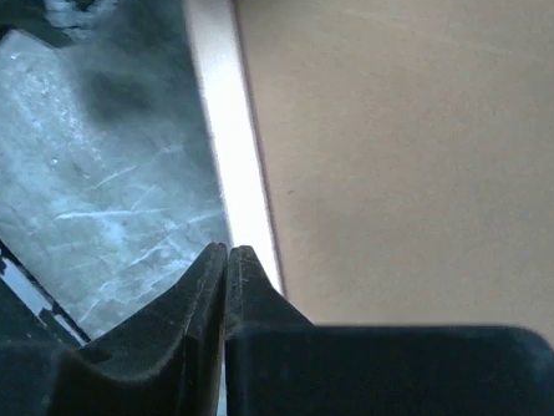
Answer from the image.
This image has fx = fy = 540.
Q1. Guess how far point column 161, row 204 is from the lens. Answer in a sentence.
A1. That's 26 centimetres.

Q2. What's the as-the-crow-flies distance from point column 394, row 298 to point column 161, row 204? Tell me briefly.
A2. 12 centimetres

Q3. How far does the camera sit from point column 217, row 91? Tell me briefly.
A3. Approximately 24 centimetres.

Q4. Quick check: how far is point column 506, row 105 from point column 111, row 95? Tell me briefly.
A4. Looks like 18 centimetres.

